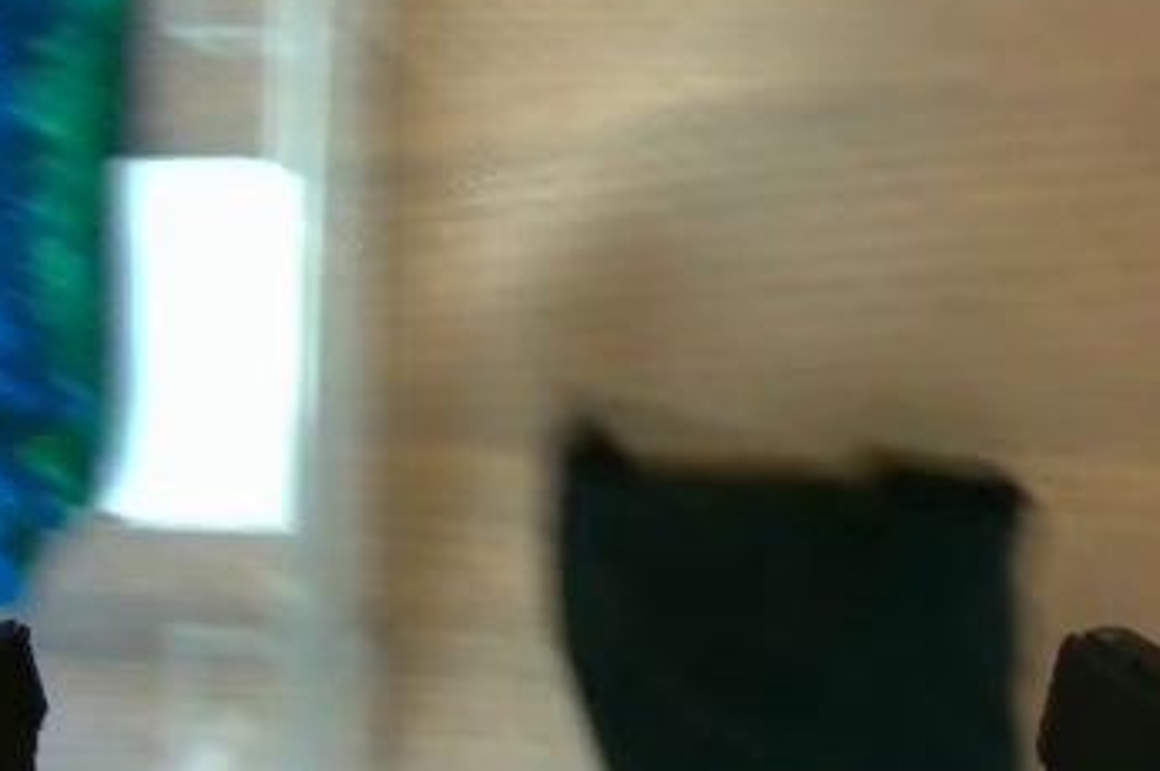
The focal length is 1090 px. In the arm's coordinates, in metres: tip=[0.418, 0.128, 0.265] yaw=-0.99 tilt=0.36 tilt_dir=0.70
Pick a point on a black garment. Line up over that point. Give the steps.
Black garment: pixel (786, 601)
Going straight down, the gripper lands at: (581, 333)
Error right in the picture ≈ 0.067 m
Error up in the picture ≈ -0.085 m
Picture right, in the arm's axes = (cos(yaw), sin(yaw)) = (cos(-0.99), sin(-0.99)) = (0.549, -0.836)
Picture up, in the arm's axes = (-sin(yaw), cos(yaw)) = (0.836, 0.549)
Move = error right × picture right + error up × picture up = 0.067 × (0.549, -0.836) + (-0.085) × (0.836, 0.549) = (-0.034, -0.103) m
Target = tip + move = (0.418, 0.128) + (-0.034, -0.103) = (0.384, 0.025) m
Distance to move = √((-0.034)² + (-0.103)²) = 0.108 m
Lined up to begin with (within 0.02 m)? 0.108 ≥ 0.02, so no
